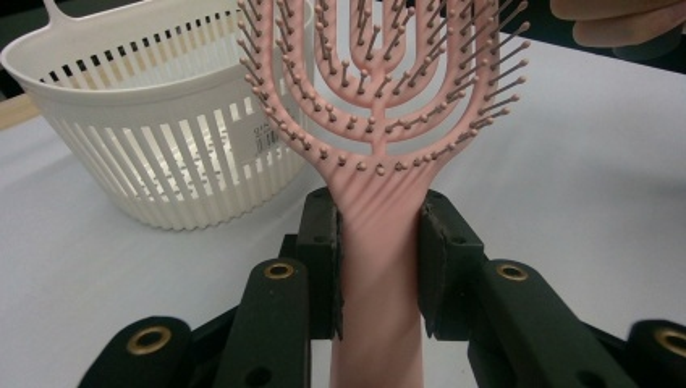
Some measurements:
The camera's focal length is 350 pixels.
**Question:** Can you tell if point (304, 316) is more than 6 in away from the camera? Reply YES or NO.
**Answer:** NO

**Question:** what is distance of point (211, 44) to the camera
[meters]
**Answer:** ~0.262 m

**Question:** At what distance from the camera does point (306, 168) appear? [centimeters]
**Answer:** ~26.6 cm

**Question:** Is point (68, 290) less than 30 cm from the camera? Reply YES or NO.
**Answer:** YES

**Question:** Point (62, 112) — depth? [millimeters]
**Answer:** ~155 mm

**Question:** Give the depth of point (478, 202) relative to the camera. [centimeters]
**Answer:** ~24.7 cm

